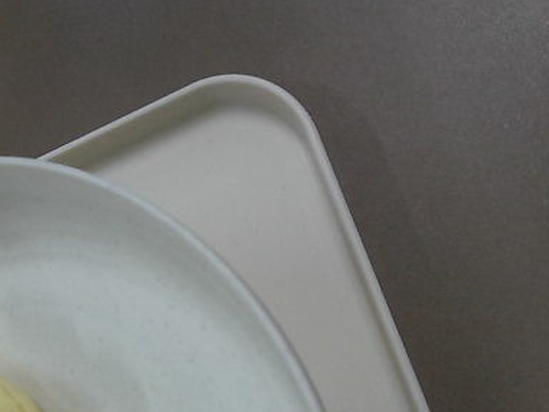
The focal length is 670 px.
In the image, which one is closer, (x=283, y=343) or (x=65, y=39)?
(x=283, y=343)

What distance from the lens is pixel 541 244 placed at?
0.678ft

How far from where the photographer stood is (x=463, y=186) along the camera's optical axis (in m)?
0.216

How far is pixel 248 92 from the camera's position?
0.237m

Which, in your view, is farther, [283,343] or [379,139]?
[379,139]

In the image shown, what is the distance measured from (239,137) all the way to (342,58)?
0.046 m

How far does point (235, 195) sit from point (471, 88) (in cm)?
8.9

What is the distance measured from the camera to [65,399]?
0.618ft

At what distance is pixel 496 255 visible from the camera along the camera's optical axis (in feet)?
0.689

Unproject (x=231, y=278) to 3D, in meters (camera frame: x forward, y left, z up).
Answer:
(0.168, 0.011, -0.018)

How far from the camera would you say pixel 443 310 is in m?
0.213

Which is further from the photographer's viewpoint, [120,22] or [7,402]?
[120,22]

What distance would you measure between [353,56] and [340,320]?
0.299 ft

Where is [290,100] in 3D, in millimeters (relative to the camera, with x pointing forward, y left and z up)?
(229, -5, 36)

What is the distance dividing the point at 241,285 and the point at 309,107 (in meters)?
0.089

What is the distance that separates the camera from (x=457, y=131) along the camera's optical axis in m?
0.219

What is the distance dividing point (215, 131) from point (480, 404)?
5.07 inches

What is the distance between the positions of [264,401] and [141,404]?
3.7cm

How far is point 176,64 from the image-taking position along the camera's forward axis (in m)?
0.252

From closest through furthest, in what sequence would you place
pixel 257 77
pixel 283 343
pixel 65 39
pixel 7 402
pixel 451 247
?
1. pixel 283 343
2. pixel 7 402
3. pixel 451 247
4. pixel 257 77
5. pixel 65 39

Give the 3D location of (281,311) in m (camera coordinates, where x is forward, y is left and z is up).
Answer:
(0.227, -0.002, -0.036)

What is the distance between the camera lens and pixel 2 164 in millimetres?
174

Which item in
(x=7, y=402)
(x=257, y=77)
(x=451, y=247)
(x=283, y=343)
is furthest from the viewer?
(x=257, y=77)
